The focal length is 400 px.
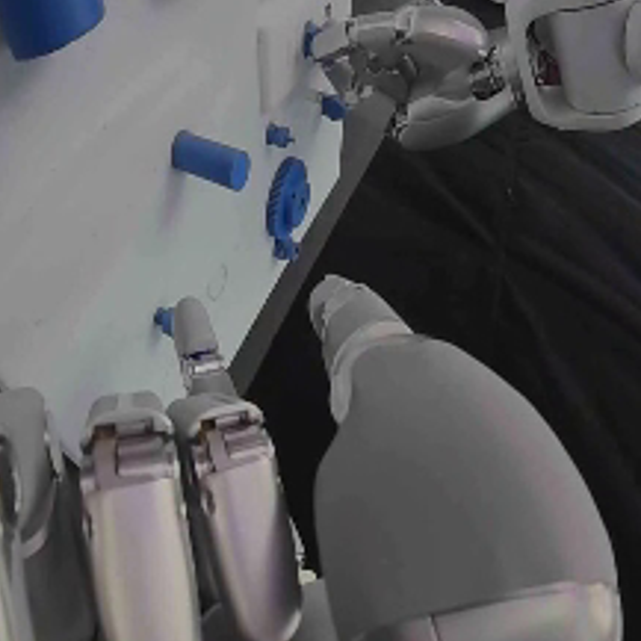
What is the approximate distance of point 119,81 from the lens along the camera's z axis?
0.472 feet

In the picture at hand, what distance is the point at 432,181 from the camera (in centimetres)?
105.7

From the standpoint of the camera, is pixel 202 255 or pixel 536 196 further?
pixel 536 196

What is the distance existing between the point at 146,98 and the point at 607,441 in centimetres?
93.1

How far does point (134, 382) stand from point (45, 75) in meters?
0.14

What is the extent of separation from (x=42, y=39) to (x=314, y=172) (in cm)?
33.4

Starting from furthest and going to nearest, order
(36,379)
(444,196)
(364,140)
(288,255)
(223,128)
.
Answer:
(444,196)
(364,140)
(288,255)
(223,128)
(36,379)

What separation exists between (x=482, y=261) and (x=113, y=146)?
916 millimetres

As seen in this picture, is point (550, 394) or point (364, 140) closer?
point (364, 140)

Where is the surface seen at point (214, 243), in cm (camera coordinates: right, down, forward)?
(-7.0, -4.1, 25.4)

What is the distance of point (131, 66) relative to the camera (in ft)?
0.48

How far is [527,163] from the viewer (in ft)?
3.87

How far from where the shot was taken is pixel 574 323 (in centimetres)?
85.1

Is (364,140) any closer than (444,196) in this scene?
Yes

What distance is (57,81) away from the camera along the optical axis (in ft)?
0.39

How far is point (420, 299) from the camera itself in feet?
2.81

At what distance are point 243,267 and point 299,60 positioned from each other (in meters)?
0.14

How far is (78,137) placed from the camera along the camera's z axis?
0.435 ft

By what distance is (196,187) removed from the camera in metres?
0.21

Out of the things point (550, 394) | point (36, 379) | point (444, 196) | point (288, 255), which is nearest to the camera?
point (36, 379)

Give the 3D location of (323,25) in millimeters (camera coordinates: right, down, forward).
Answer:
(3, -189, 285)

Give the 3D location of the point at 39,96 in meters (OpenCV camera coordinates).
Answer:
(-0.099, -0.066, 0.112)

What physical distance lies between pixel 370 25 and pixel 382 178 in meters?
0.81
